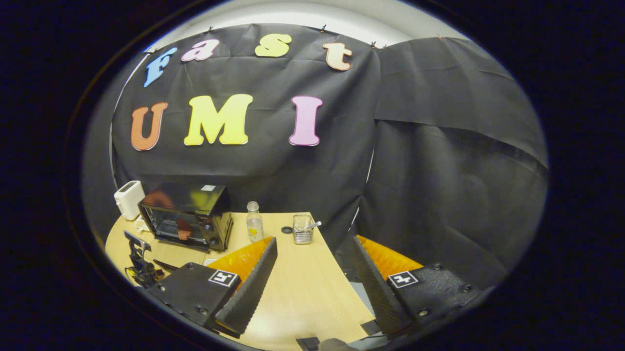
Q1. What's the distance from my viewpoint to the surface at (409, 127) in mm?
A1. about 590 millimeters

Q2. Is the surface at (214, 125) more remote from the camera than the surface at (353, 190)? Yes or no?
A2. no

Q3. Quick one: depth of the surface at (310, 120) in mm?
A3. about 732 millimeters

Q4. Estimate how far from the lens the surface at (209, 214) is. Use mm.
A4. about 380 millimeters

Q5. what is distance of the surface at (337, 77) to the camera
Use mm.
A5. about 692 millimeters

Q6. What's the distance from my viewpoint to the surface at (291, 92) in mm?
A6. about 675 millimeters

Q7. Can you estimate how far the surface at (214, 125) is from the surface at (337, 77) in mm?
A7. about 722 millimeters

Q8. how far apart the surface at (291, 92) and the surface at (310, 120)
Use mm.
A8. about 195 millimeters

